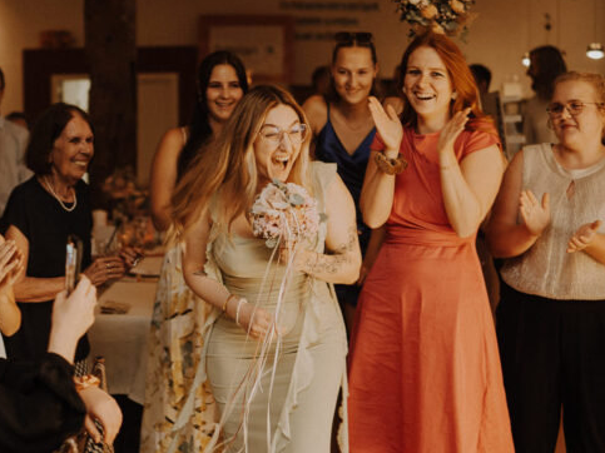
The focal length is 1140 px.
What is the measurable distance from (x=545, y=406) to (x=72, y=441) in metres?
2.07

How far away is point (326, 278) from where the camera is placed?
11.3 ft

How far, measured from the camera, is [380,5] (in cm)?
1512

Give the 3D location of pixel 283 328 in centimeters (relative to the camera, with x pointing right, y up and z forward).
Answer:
(-6, -30, 338)

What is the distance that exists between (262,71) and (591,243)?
37.3ft

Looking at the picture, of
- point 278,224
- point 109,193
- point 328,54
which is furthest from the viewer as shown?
point 328,54

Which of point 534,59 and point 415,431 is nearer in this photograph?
point 415,431

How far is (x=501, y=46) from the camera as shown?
15389mm

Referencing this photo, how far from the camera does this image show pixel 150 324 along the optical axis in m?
4.59

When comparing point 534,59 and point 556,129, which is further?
point 534,59

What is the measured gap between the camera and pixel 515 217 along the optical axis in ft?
13.2

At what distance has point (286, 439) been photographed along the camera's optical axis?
339 centimetres

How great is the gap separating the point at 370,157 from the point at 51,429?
7.40 feet

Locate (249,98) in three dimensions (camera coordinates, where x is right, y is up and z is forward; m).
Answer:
(-0.16, 0.39, 3.45)

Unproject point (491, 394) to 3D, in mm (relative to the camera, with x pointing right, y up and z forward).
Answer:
(603, -540, 3775)

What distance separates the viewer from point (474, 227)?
3.72 m

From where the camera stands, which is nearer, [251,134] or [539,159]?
[251,134]

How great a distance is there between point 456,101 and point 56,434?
2.04 m

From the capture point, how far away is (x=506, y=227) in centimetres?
399

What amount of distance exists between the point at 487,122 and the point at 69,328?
187 cm

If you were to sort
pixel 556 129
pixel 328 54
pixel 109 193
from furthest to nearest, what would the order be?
pixel 328 54 > pixel 109 193 > pixel 556 129

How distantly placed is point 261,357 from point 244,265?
0.91 ft

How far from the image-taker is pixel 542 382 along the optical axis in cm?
391
